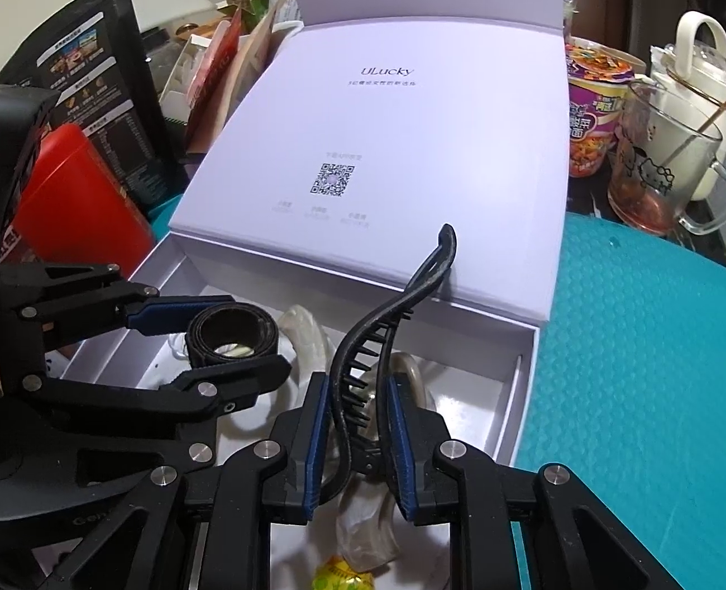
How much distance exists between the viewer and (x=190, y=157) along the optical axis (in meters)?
0.283

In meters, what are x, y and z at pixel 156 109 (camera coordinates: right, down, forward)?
(-0.191, -0.171, 0.242)

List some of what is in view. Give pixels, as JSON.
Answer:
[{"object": "teal mat", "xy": [674, 358]}, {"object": "glass mug", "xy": [663, 179]}]

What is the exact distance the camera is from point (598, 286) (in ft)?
0.573

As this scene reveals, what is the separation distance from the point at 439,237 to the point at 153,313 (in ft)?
0.419

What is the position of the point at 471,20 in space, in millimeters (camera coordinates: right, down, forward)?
(80, -200, 183)

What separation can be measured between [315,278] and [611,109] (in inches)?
10.58

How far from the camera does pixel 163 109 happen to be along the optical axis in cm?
25.3

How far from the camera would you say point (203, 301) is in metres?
0.153

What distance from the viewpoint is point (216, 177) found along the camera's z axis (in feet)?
0.642

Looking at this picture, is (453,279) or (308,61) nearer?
(453,279)

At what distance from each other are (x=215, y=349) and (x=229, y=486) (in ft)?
0.322

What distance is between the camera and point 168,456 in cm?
7.5

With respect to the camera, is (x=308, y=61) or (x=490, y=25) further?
(x=308, y=61)

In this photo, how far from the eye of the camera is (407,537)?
0.126 m

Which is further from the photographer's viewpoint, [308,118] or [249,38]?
[249,38]

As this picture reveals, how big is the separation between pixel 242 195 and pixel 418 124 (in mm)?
105

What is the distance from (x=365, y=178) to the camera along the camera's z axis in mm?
160
